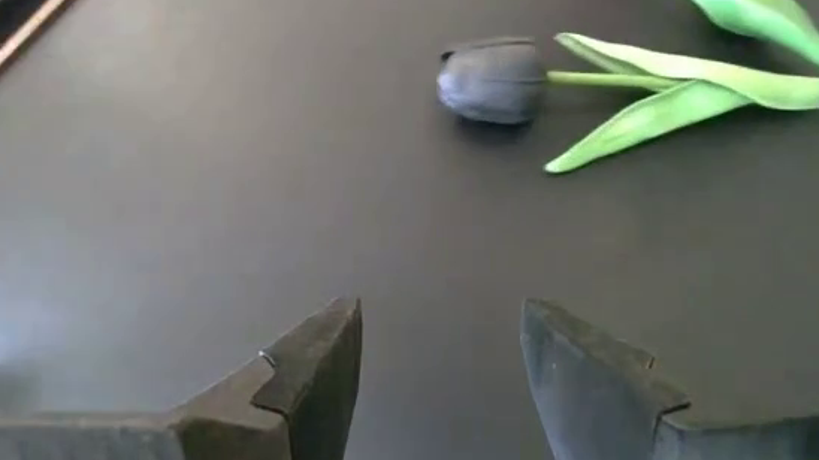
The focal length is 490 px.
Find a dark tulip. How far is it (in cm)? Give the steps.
Position in the image: (492, 79)
Edge pixels: (438, 80), (546, 80)
Size in the image = 546 - 438 = 108 px
Actual size: about 4.2 cm
Depth = focal length * actual size / size in the image = 490 * 4.2 / 108 = 19.1 cm
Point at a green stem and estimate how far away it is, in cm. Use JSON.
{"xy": [561, 76], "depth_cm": 20.2}
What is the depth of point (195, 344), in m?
0.199
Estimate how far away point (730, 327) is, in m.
0.173
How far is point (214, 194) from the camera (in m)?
0.222
